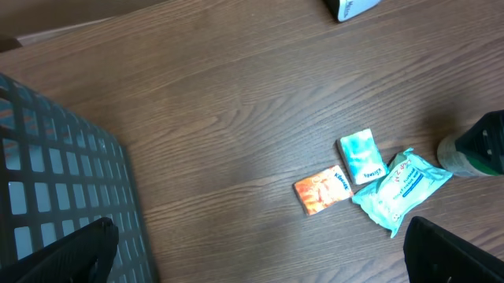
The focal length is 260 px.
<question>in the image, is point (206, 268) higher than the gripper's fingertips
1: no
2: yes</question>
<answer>1: no</answer>
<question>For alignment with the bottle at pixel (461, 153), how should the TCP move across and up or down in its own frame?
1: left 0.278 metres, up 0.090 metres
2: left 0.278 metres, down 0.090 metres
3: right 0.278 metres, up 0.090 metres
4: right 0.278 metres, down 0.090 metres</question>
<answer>4: right 0.278 metres, down 0.090 metres</answer>
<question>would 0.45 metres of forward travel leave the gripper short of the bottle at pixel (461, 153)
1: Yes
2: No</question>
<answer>2: No</answer>
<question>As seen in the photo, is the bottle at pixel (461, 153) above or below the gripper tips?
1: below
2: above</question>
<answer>2: above</answer>
